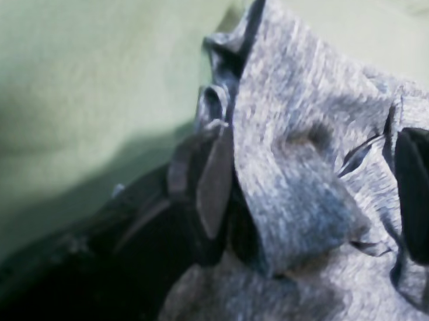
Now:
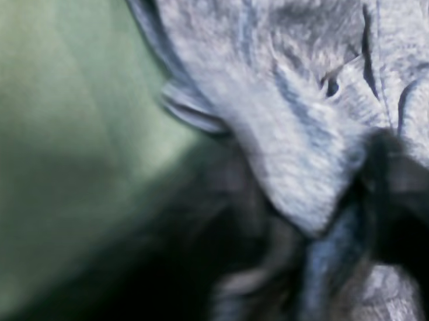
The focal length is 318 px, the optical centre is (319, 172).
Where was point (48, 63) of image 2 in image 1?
[148, 109]
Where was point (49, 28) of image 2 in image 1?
[154, 80]
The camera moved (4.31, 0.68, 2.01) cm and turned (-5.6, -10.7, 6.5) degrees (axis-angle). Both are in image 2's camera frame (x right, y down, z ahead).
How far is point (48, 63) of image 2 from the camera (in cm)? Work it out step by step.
Match in image 1: (148, 109)
Lens distortion: small
With the camera's turn undone = (148, 109) rotated by (5.6, 10.7, -6.5) degrees = (208, 98)
Disparity in x = 208 - 48 = 160 px
Pixels from centre = 208 - 319 = -111 px
Depth = (focal length * move right - pixels from centre * move ahead) / disparity = (318 * 4.31 - (-111) * 2.01) / 160 = (1370.58 - (-223.11)) / 160 = 1593.69 / 160 = 10.0 cm
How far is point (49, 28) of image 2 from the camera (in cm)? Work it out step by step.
Match in image 1: (154, 80)
Lens distortion: small
With the camera's turn undone = (154, 80) rotated by (5.6, 10.7, -6.5) degrees = (209, 69)
Disparity in x = 209 - 49 = 160 px
Pixels from centre = 209 - 319 = -110 px
Depth = (focal length * move right - pixels from centre * move ahead) / disparity = (318 * 4.31 - (-110) * 2.01) / 160 = (1370.58 - (-221.1)) / 160 = 1591.68 / 160 = 9.9 cm
